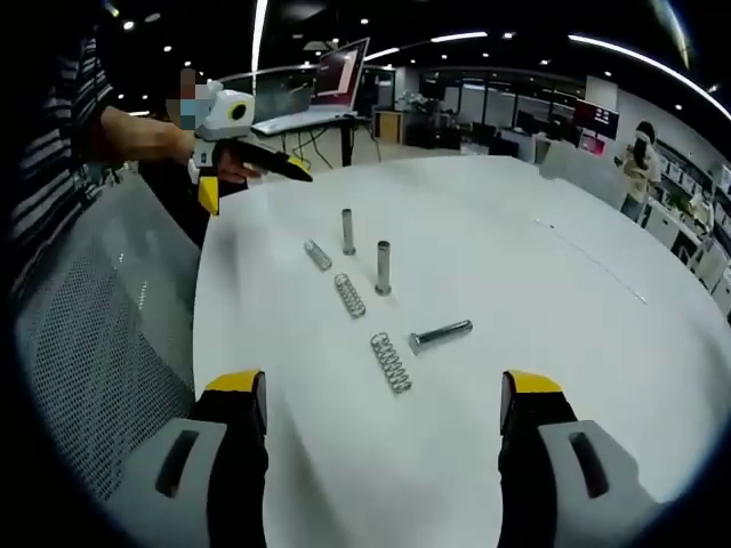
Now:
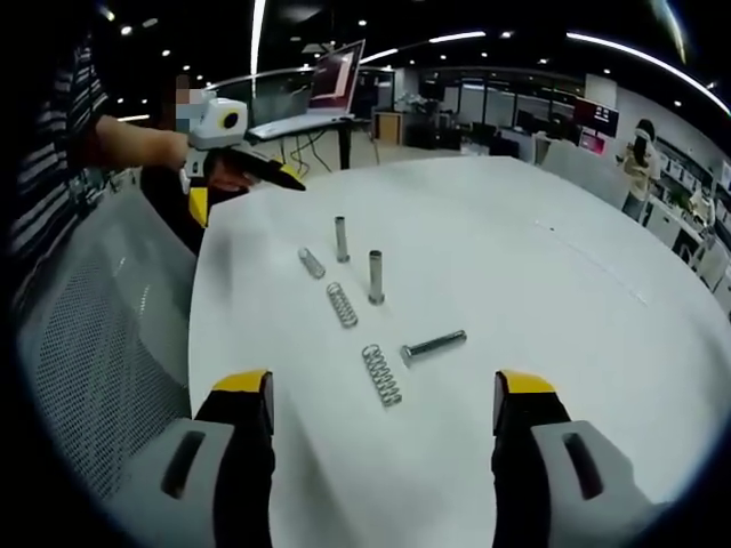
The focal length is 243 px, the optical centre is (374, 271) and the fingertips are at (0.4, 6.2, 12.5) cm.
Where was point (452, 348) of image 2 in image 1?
[458, 337]
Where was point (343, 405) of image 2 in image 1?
[352, 394]
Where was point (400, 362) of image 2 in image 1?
[408, 350]
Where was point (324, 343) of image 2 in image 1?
[332, 333]
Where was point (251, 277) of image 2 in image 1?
[257, 270]
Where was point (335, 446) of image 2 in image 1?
[330, 445]
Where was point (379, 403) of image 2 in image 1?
[389, 390]
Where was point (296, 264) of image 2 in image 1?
[302, 256]
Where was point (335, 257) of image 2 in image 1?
[341, 249]
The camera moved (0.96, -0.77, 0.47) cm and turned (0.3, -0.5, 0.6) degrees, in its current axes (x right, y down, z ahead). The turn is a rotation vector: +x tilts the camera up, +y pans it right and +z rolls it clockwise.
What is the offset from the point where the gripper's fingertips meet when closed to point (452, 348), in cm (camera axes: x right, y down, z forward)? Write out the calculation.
Same point in image 1: (458, 337)
Lens distortion: too large to triangulate
Estimated depth ≈ 19.9 cm
Right of the camera ≈ 6.9 cm
Down from the camera ≈ 6.8 cm
Offset = (right, down, depth) - fingertips = (6.9, 6.8, 19.9) - (0.4, 6.2, 12.5) = (6.5, 0.6, 7.4) cm
Would the fingertips close on that exact spot? no
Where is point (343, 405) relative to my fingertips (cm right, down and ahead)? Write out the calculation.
Same point in image 1: (352, 394)
Lens distortion: too large to triangulate
Estimated depth ≈ 16.1 cm
Right of the camera ≈ -2.4 cm
Down from the camera ≈ 10.1 cm
Offset = (right, down, depth) - fingertips = (-2.4, 10.1, 16.1) - (0.4, 6.2, 12.5) = (-2.8, 3.9, 3.6) cm
Would the fingertips close on that exact spot? no
